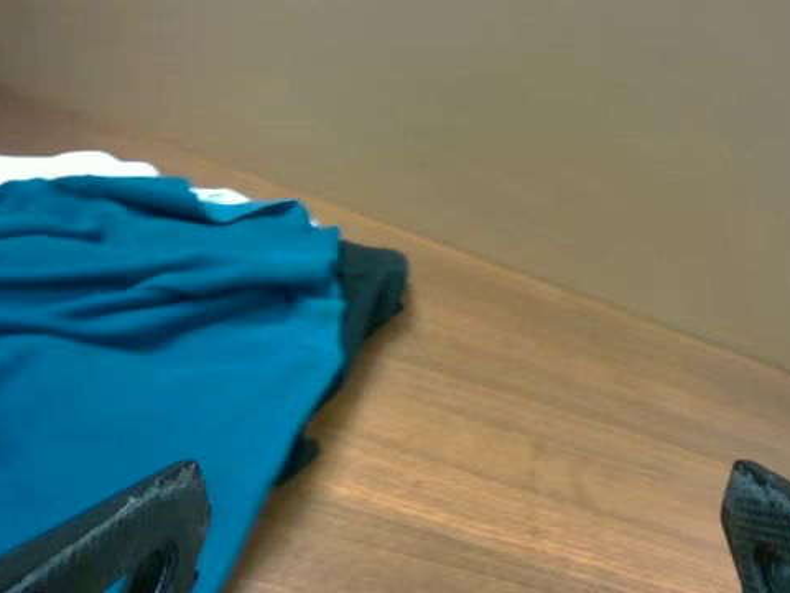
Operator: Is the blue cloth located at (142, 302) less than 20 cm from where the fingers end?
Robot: No
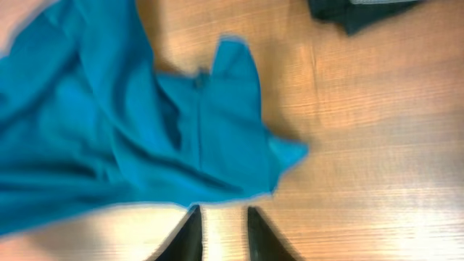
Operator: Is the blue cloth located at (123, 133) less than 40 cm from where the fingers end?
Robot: Yes
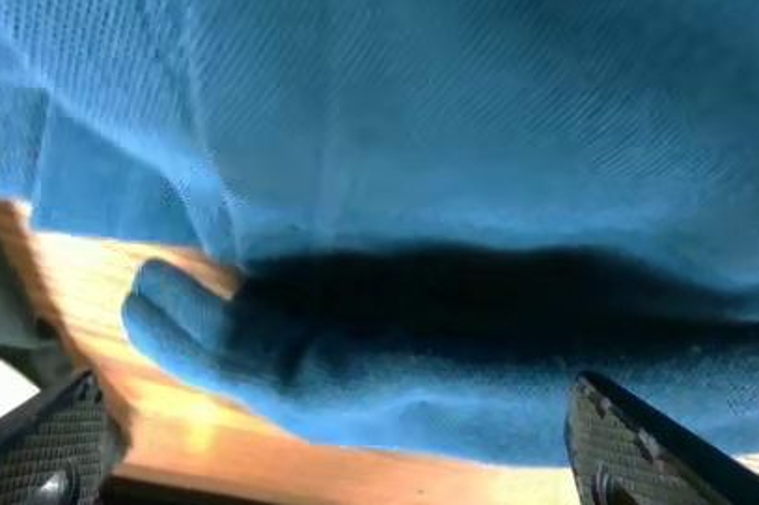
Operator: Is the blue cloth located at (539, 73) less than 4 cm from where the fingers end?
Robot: No
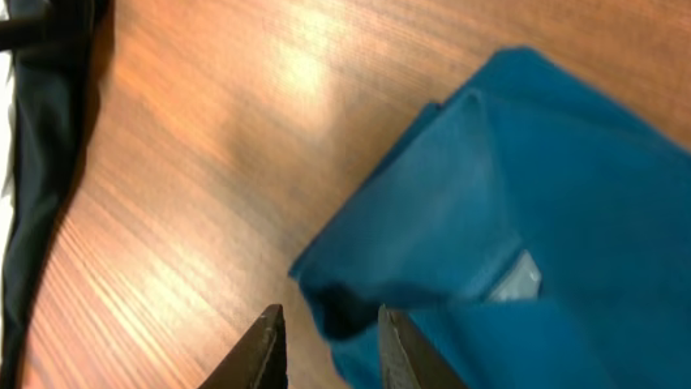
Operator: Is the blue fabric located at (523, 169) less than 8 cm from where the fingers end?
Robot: No
